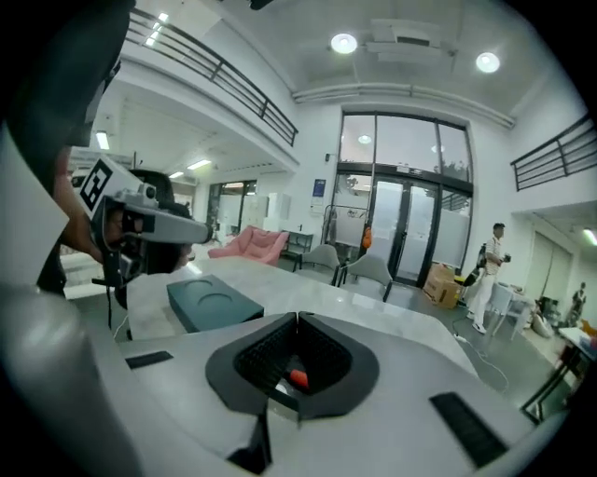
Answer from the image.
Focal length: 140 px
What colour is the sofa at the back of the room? Pink
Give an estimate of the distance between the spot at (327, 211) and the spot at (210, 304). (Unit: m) 3.38 m
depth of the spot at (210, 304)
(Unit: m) 0.29 m
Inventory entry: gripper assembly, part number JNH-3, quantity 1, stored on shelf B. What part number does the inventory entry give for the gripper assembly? The part number given for the gripper assembly is JNH-3.
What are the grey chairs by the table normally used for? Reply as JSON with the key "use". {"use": "sitting on"}
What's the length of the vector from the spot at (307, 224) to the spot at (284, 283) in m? 3.09 m
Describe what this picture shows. A wide-angle view from a gripper over a white table in a bright, high-ceilinged room, with chairs, a sofa, large glass doors and a person standing on the right.
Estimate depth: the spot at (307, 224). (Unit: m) 3.63 m
